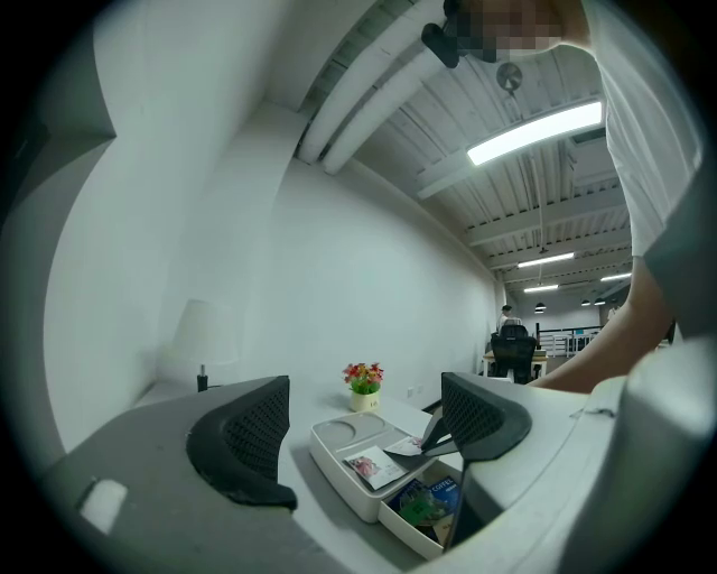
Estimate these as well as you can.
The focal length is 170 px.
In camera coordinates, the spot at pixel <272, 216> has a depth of 41 in.
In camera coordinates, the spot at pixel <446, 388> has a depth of 3 in.
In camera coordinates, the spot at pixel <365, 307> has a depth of 56 in.
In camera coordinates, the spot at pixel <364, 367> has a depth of 27 in.
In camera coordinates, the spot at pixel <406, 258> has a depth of 72 in.
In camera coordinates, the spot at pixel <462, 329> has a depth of 101 in.
